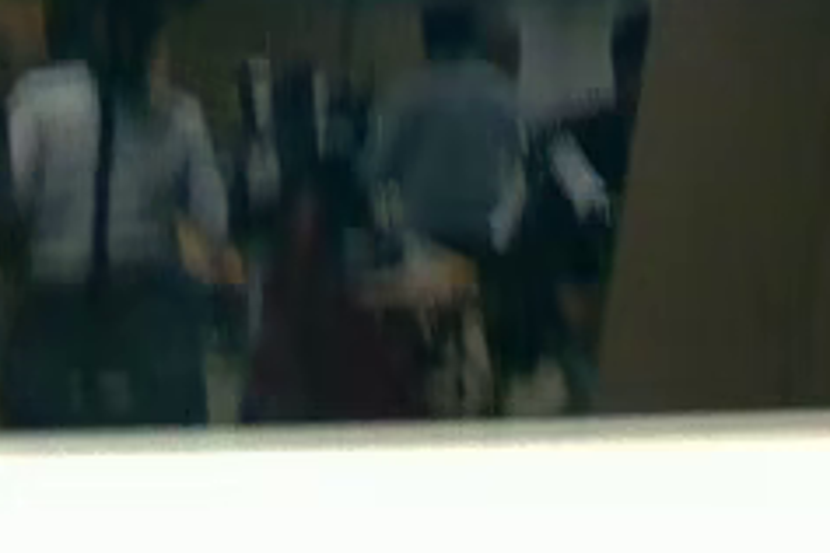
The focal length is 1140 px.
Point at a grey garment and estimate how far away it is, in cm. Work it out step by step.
Position in the image: (446, 141)
Edges: (417, 228), (478, 61)
Size in pixels = sqrt((478 - 417)**2 + (228 - 61)**2) = 178 px
Physical size ~ 10.6 cm
Depth = focal length * physical size / size in pixels = 1140 * 10.6 / 178 = 67.9 cm
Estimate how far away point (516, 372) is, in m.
0.735
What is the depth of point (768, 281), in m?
0.783
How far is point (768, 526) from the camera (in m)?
0.786
